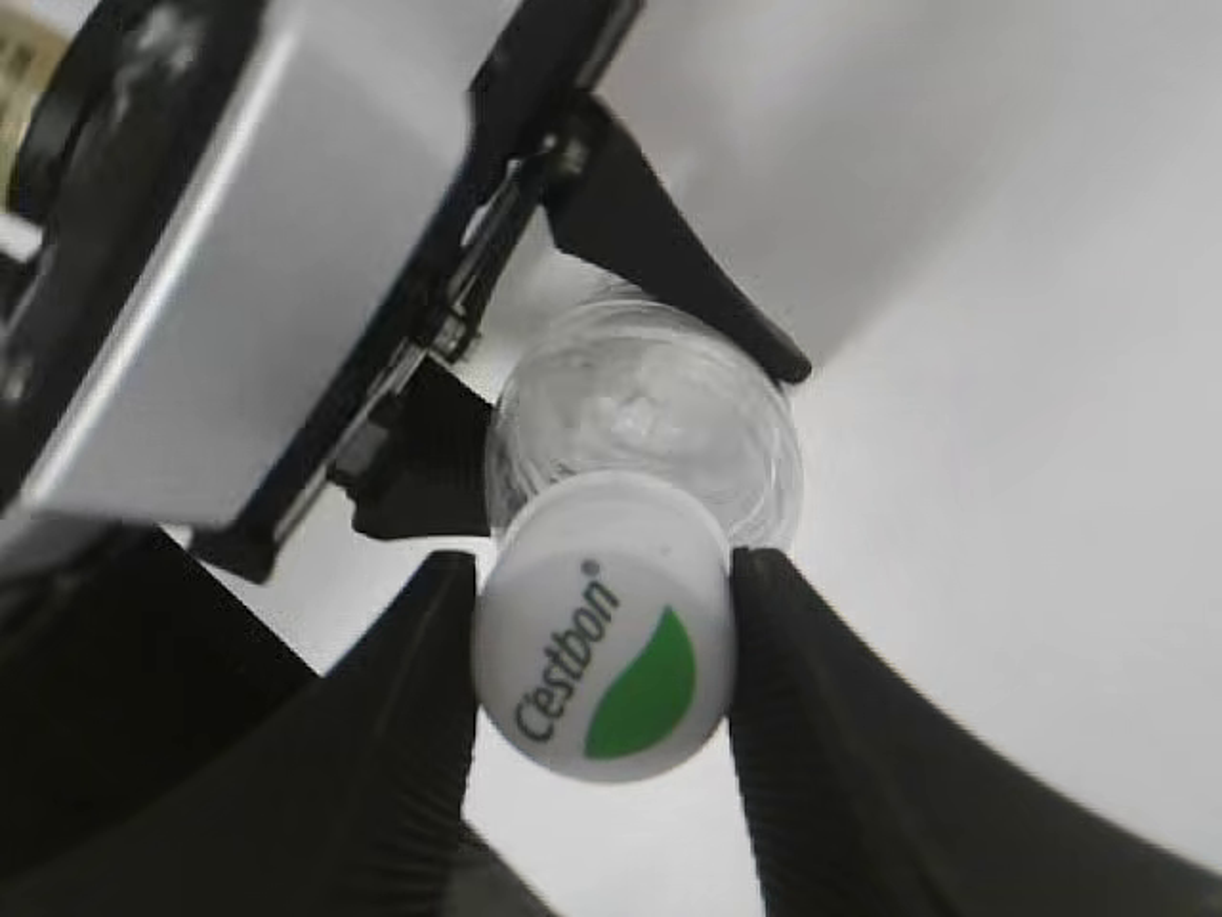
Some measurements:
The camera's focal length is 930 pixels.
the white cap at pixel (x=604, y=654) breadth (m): 0.030
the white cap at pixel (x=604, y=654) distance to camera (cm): 10.3
